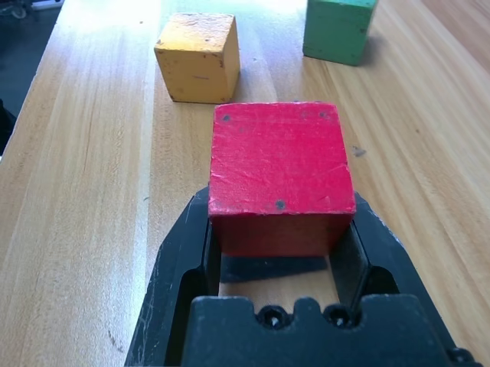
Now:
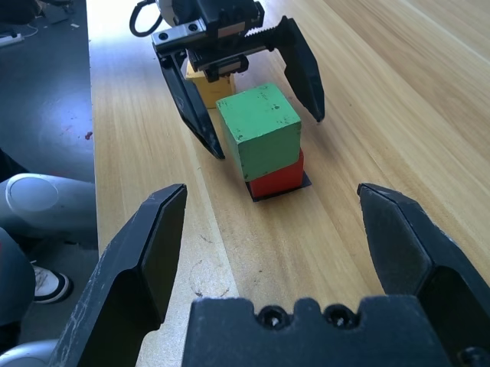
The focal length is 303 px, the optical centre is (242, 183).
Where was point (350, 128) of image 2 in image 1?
[412, 169]
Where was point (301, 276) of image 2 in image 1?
out of view
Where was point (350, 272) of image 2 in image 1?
out of view
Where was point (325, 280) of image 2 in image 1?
out of view
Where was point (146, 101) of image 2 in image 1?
[109, 79]
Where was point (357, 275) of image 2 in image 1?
out of view
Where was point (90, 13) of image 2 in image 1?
out of view
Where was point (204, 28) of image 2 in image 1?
out of view
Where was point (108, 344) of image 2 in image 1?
on the gripper
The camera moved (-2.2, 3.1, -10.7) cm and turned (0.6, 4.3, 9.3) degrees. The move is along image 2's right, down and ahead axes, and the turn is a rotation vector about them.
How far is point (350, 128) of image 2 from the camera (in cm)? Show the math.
Same point in image 1: (412, 169)
Lens distortion: small
Without the rotation = (412, 169) rotated by (-0.6, -4.3, -9.3) degrees = (379, 148)
Parallax in x = 379 − 350 = 29 px
Pixels from centre = 379 − 242 = 137 px
Depth = (focal length × move right − pixels from centre × move ahead) ÷ parallax = (303 × (-2.2) − 137 × (-10.7)) ÷ 29 = (-666.6 − (-1465.9)) ÷ 29 = 799.3 ÷ 29 = 27.6 cm
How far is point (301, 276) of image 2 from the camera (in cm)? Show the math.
Same point in image 1: out of view, so can't triangulate
Depth ≈ 20.0 cm
